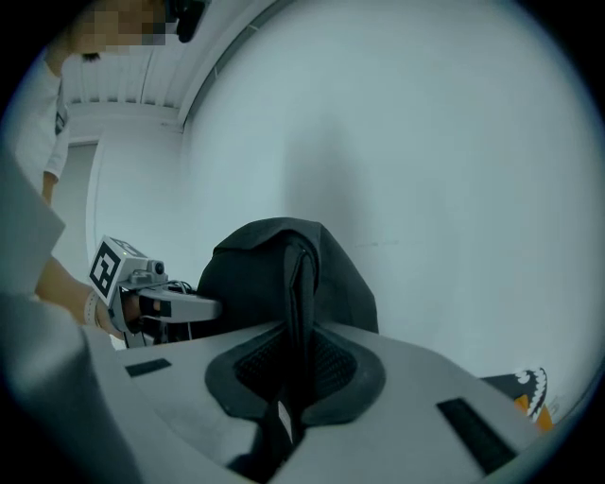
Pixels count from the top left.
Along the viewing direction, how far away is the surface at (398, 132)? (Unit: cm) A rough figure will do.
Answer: 22
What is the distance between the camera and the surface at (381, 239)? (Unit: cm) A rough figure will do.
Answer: 28
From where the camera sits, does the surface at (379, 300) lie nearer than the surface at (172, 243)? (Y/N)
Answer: Y
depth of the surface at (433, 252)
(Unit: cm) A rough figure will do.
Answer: 22
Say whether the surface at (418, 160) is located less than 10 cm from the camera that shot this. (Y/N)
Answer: N
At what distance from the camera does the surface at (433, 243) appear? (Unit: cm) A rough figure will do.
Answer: 22
